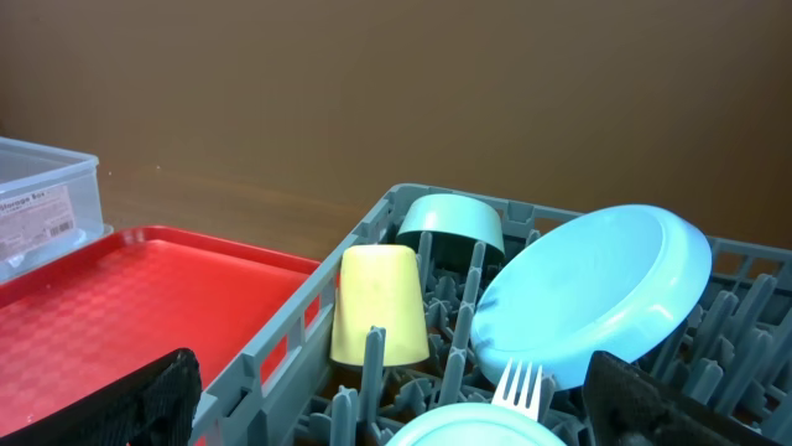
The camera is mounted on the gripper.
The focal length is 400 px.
Q: Quick one: depth of the cup at pixel (380,299) in cm? Just the number.
A: 28.7
Q: What lateral offset do the fingertips have to make up to be aligned with the cup at pixel (380,299) in cm? Just the number. Positive means left.
A: 0.9
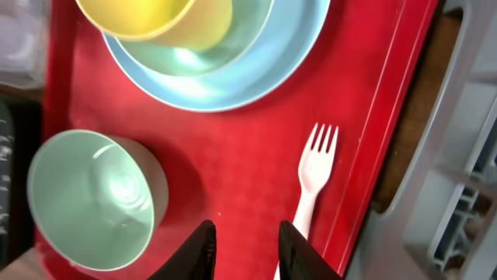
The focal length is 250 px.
Q: Quick one: depth of the cup at pixel (180,23) in cm? Just the number.
A: 12.8
Q: What lateral offset do the fingertips have to make up to be aligned with the cup at pixel (180,23) in cm? Just the number. Use signs: + is left.
A: 3.4
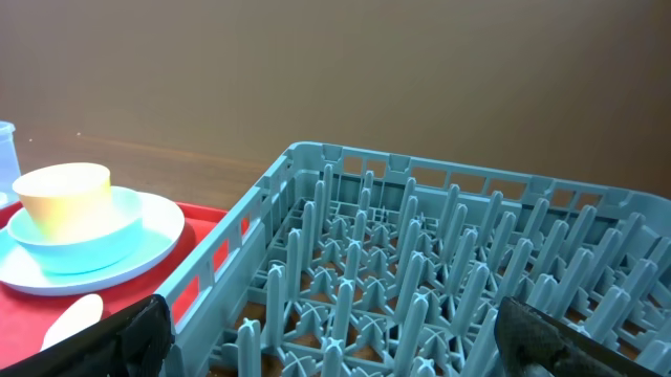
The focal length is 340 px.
Q: Quick one: depth of the cup at pixel (64,192) in cm? Just the number.
A: 31.6
Q: What lateral offset do the fingertips have to make up to be aligned with the cup at pixel (64,192) in cm? Just the number. Count left as positive.
A: 25.3
